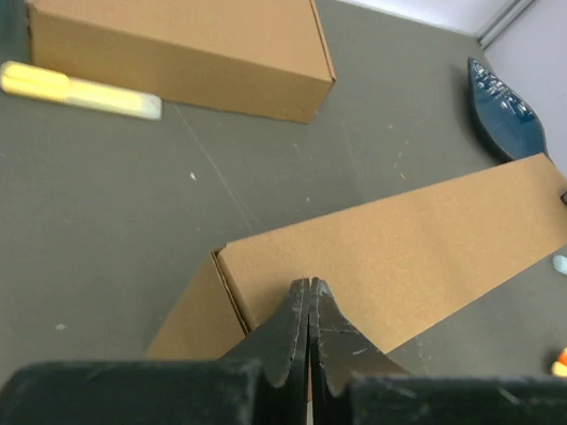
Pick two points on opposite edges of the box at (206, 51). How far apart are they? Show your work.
Real size: about 26.3 cm
Opposite edges: (31, 51), (327, 51)
Size in the image = 327 - 31 = 296 px
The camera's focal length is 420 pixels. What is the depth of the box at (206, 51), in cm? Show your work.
Distance from the camera = focal length * real size / size in the image = 420 * 26.3 / 296 = 37.3 cm
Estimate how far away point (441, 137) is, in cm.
57.3
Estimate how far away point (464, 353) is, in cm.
42.5
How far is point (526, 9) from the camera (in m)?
0.757
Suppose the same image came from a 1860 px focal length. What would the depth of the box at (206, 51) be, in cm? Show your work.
Distance from the camera = focal length * real size / size in the image = 1860 * 26.3 / 296 = 165.3 cm
